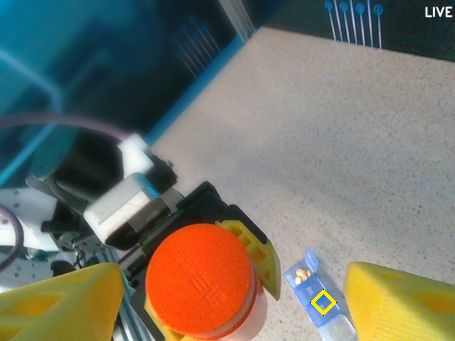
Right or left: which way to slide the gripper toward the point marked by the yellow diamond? Right
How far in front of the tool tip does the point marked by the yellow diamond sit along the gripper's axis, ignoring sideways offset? About 8 inches
